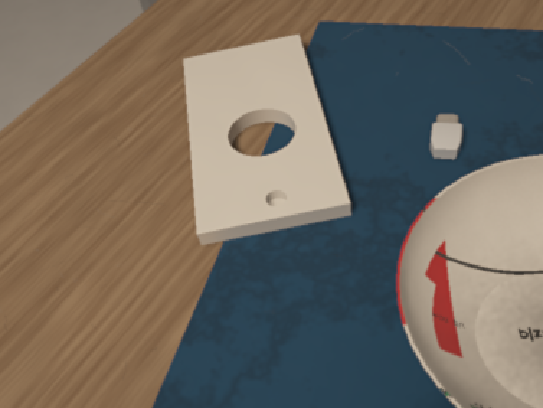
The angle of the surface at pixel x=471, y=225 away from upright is 42°.
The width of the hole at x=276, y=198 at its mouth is 1.0 cm.
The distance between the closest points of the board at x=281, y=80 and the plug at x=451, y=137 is 4.8 cm.
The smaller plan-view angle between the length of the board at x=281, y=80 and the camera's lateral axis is 82°.
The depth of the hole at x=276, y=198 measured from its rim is 0.6 cm.
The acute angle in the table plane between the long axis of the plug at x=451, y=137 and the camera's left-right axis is 77°.
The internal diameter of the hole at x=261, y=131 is 3.7 cm.
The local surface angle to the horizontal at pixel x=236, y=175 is 0°.
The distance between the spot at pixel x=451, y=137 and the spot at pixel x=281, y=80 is 10.5 cm.
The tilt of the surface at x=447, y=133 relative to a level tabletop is 1°.
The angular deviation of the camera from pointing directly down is 42°.
